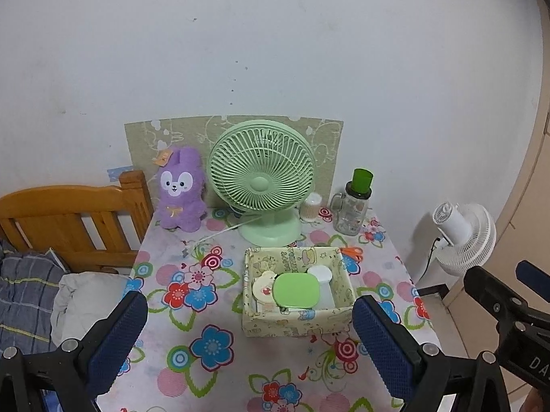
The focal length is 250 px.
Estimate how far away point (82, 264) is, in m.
0.87
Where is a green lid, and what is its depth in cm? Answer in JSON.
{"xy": [362, 178], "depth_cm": 55.6}
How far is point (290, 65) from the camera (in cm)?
50.5
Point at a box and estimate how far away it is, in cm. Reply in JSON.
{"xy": [259, 260], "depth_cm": 50.6}
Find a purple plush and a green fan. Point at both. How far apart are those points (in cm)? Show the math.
Purple plush: at (181, 178), depth ≈ 61.3 cm
Green fan: at (261, 163), depth ≈ 43.3 cm
Difference across the image ≈ 19.6 cm
Depth difference = 61.3 − 43.3 = 18.0 cm
Straight-line distance = √(difference across the image² + depth difference²) = √(19.6² + 18.0²) = 26.6 cm
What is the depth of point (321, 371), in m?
0.38
